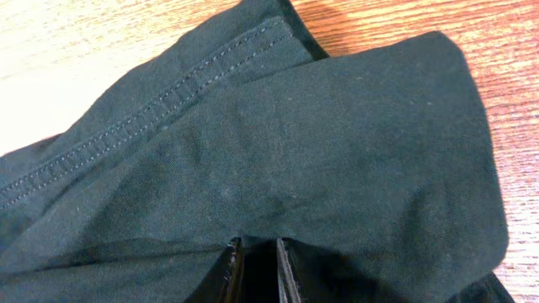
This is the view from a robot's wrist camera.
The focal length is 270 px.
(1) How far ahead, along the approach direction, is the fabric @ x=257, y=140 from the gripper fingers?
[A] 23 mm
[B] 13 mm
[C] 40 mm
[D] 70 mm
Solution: [C] 40 mm
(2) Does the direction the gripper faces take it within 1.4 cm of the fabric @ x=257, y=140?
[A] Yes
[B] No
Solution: [B] No
